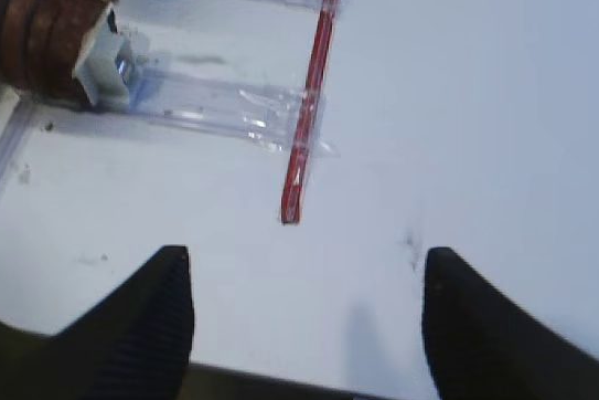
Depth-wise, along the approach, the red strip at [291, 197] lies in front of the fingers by 17.3 cm.
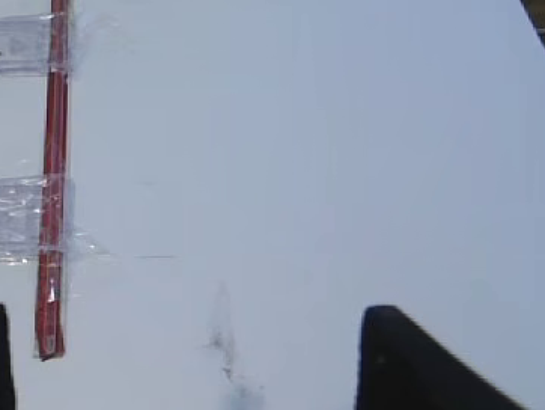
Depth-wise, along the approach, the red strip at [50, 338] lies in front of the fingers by 15.2 cm.
